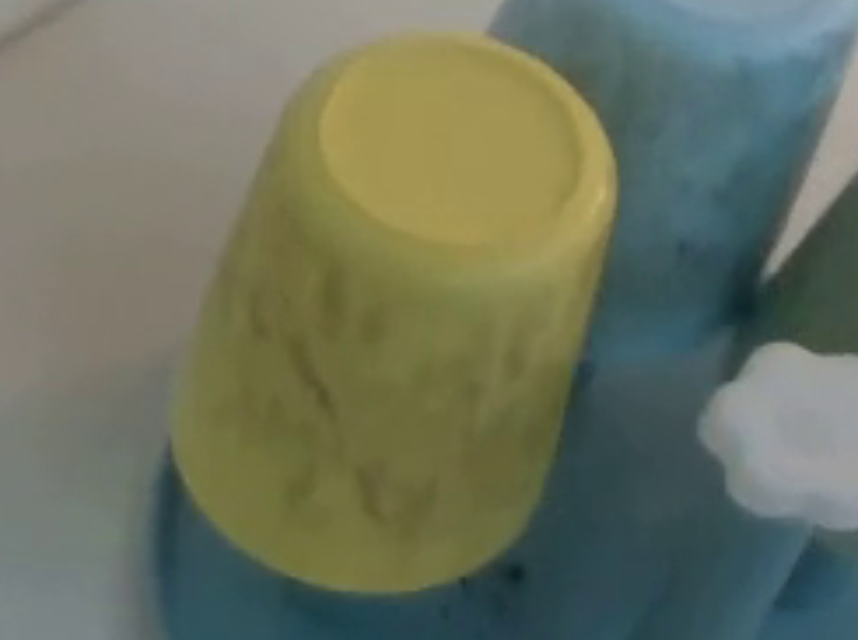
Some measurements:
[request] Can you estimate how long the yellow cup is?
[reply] 10 cm.
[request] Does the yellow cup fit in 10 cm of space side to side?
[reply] Yes.
